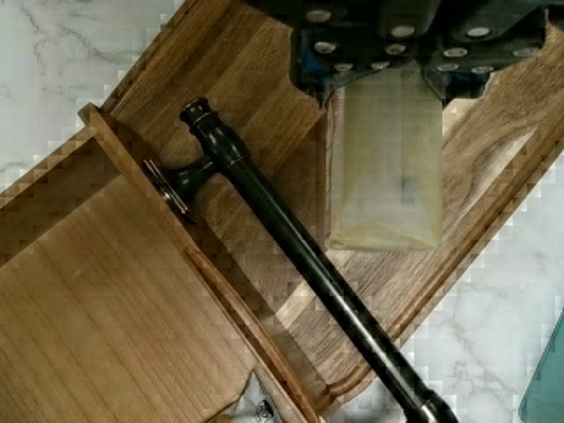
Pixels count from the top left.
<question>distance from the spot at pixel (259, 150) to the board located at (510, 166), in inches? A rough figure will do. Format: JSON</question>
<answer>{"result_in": 8}</answer>
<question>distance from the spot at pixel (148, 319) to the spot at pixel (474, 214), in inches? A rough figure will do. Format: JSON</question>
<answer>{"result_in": 11}</answer>
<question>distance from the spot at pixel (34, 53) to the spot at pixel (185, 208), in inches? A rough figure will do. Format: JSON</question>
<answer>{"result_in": 9}</answer>
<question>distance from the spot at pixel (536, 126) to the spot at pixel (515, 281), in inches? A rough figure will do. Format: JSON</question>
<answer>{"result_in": 5}</answer>
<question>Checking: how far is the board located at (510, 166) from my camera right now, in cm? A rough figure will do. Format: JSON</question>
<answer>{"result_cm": 43}</answer>
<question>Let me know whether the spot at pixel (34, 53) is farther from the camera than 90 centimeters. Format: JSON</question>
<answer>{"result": false}</answer>
